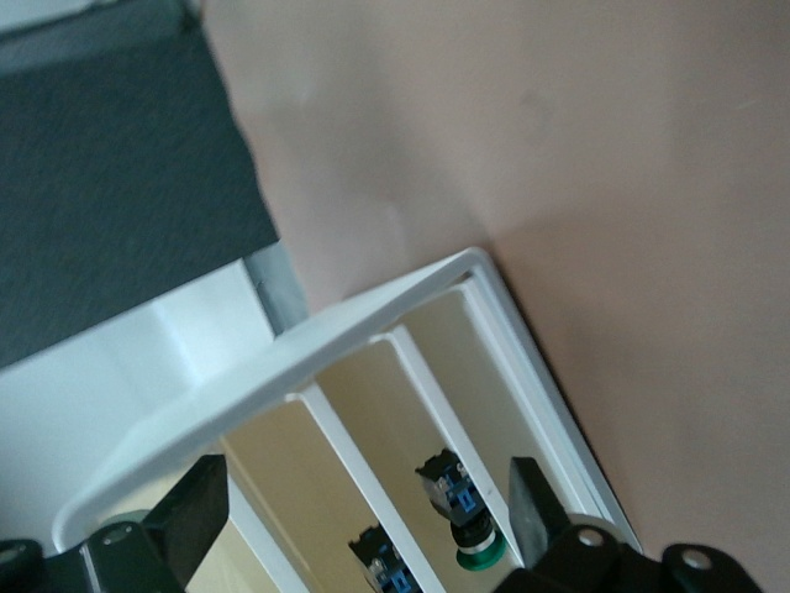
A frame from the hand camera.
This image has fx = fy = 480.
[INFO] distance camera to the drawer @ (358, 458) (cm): 28.7
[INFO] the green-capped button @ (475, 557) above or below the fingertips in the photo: below
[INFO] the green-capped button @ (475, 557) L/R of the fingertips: right
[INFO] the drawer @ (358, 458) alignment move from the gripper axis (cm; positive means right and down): (-1.4, 4.3)
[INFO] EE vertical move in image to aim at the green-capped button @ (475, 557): down
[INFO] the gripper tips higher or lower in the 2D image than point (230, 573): higher
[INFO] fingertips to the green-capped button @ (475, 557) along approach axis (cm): 16.2
